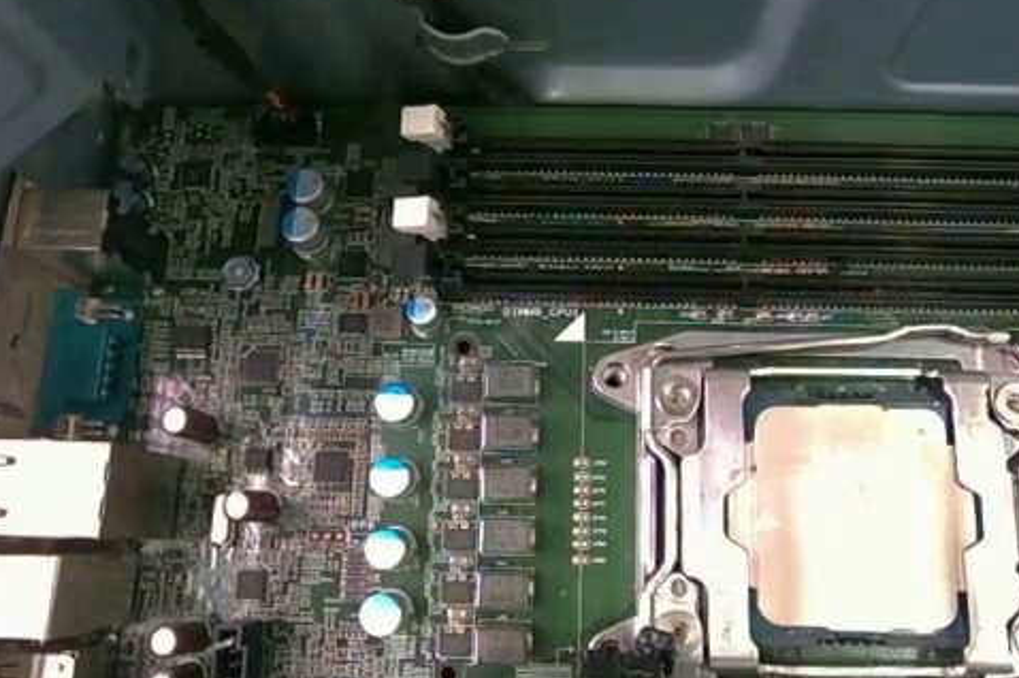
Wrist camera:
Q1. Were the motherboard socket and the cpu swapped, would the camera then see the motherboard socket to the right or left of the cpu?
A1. right

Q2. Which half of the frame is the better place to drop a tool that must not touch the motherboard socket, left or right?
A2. left

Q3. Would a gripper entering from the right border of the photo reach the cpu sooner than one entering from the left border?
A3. yes

